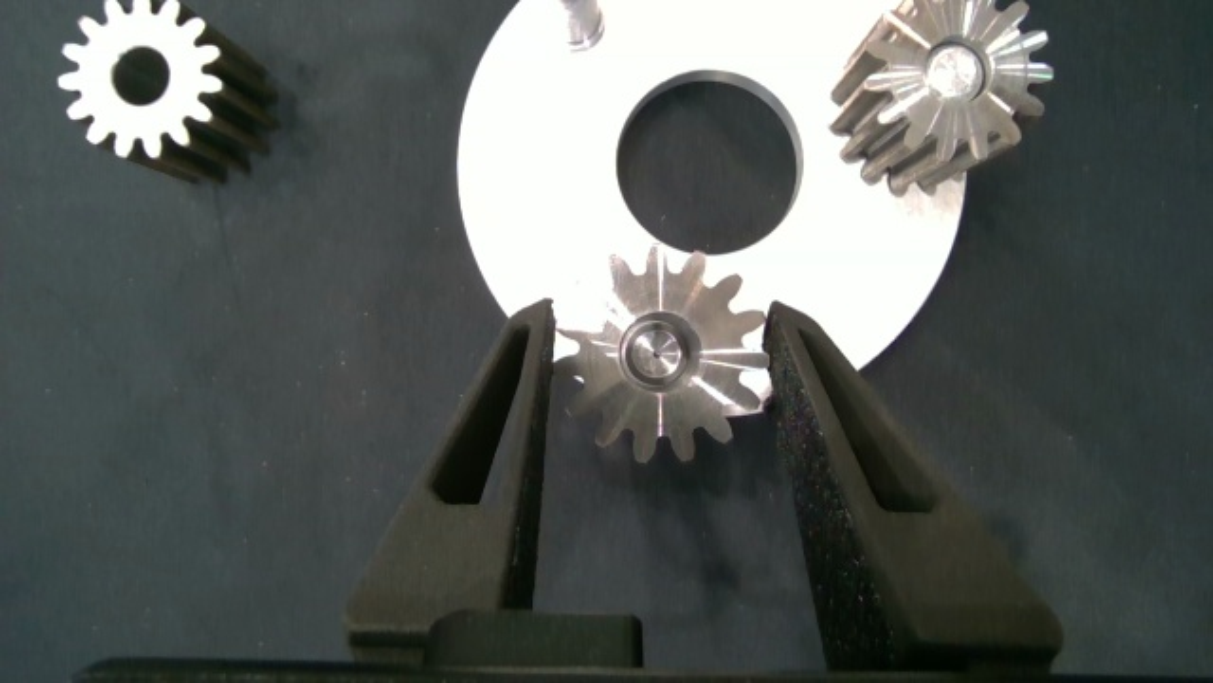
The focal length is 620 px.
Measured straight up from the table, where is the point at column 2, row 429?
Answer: 0.0 inches
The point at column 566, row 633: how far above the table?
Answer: 4.5 inches
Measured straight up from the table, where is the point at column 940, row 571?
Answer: 4.1 inches
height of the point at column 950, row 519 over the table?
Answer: 3.9 inches
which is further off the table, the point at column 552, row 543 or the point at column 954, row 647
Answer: the point at column 954, row 647
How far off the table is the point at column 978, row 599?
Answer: 4.3 inches
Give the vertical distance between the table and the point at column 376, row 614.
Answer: 4.4 inches
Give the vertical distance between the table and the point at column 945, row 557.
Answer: 4.1 inches
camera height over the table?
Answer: 7.0 inches
